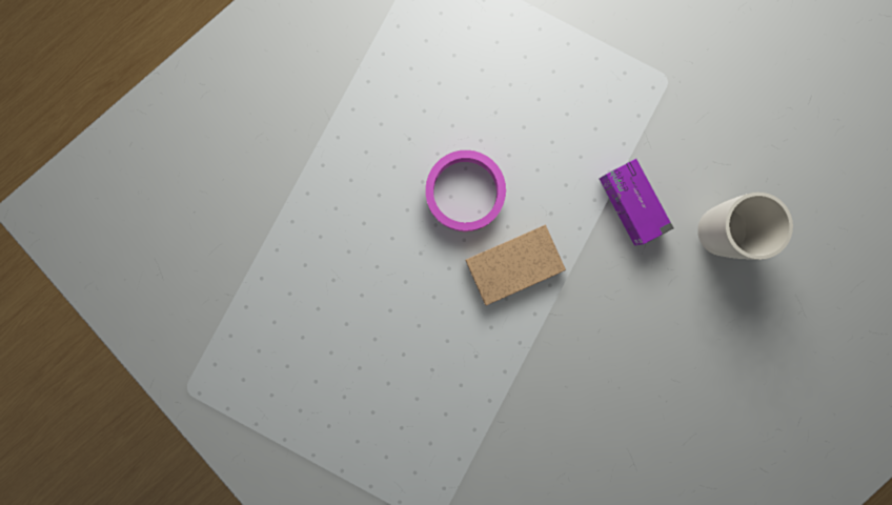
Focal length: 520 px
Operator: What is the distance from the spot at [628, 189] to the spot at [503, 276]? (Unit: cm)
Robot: 17.5
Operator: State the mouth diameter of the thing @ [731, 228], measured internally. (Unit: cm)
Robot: 6.4
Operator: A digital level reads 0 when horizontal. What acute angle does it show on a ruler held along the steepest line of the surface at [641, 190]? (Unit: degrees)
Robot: 0
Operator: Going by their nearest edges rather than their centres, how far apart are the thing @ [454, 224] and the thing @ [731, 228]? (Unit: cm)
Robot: 23.3
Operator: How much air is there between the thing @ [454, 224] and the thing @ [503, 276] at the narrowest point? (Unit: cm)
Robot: 2.7
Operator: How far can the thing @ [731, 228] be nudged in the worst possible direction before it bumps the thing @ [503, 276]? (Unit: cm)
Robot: 16.5
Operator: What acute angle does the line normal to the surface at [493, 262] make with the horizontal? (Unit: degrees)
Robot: 90
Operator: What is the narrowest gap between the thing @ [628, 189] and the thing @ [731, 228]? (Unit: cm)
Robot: 3.8
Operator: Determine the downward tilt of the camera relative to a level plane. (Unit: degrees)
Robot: 88
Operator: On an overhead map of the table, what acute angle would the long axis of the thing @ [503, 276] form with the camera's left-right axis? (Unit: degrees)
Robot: 24
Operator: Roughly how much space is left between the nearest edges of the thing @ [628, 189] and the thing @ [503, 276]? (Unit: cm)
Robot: 8.6
